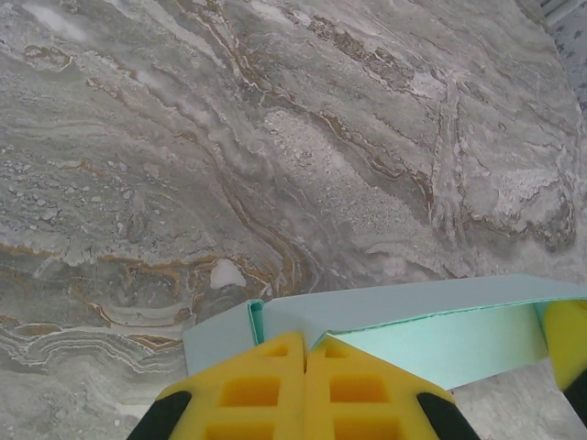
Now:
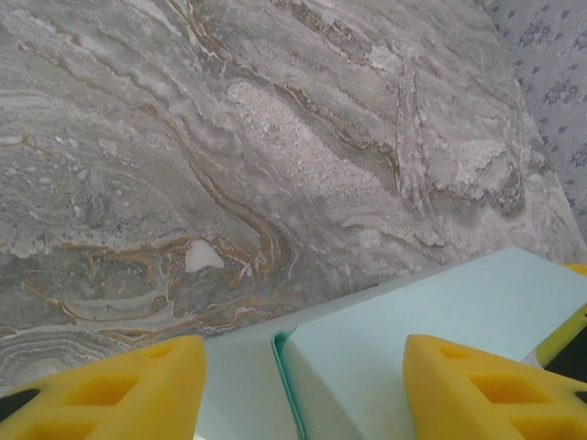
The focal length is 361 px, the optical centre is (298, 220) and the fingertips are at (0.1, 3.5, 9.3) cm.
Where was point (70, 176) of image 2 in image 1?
[117, 196]
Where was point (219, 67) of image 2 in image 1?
[258, 96]
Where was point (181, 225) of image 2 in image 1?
[209, 244]
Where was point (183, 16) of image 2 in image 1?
[229, 50]
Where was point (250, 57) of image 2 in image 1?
[289, 86]
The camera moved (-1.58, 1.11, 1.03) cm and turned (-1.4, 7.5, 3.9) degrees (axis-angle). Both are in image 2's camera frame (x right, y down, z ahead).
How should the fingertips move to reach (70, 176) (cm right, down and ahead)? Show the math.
In image 1: (117, 196)
Lens distortion: small
Without the rotation = (117, 196) rotated by (1.4, -7.5, -3.9) degrees = (51, 200)
Disparity in y = 200 - 176 = 24 px
Pixels from centre = 200 - 220 = -20 px
Depth = (focal length * move down - pixels from centre * move ahead) / disparity = (361 * 1.11 - (-20) * 1.03) / 24 = (400.71 - (-20.6)) / 24 = 421.31 / 24 = 17.6 cm
Right of the camera = (x - centre x) * depth / focal length = (70 - 298) * 17.6 / 361 = -11.1 cm
Down from the camera = (y - centre y) * depth / focal length = (176 - 220) * 17.6 / 361 = -2.1 cm
From the fingertips = (right, down, depth) - fingertips = (-11.1, -2.1, 17.6) - (0.1, 3.5, 9.3) = (-11.2, -5.6, 8.3) cm
Between the fingers? no
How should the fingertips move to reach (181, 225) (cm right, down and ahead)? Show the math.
In image 1: (209, 244)
Lens distortion: small
Without the rotation = (209, 244) rotated by (1.4, -7.5, -3.9) degrees = (159, 244)
Disparity in x = 159 - 181 = -22 px
Pixels from centre = 159 - 298 = -139 px
Depth = (focal length * move right - pixels from centre * move ahead) / disparity = (361 * (-1.58) - (-139) * 1.03) / (-22) = (-570.38 - (-143.17)) / (-22) = -427.21 / (-22) = 19.4 cm
Right of the camera = (x - centre x) * depth / focal length = (181 - 298) * 19.4 / 361 = -6.3 cm
Down from the camera = (y - centre y) * depth / focal length = (225 - 220) * 19.4 / 361 = 0.3 cm
From the fingertips = (right, down, depth) - fingertips = (-6.3, 0.3, 19.4) - (0.1, 3.5, 9.3) = (-6.4, -3.2, 10.1) cm
Between the fingers? no
